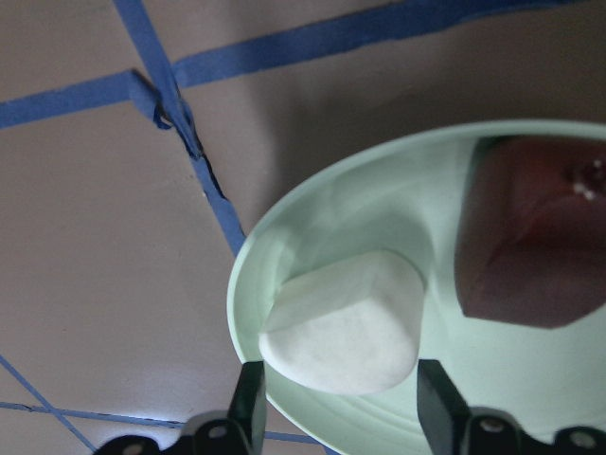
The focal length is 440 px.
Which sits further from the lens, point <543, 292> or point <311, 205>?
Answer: Point <311, 205> is deeper.
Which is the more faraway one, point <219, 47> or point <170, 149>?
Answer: I'd go with point <170, 149>.
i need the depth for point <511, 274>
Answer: It's 107 millimetres away.
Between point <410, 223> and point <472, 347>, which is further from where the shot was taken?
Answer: That would be point <472, 347>.
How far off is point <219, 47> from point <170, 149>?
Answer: Roughly 46 millimetres.
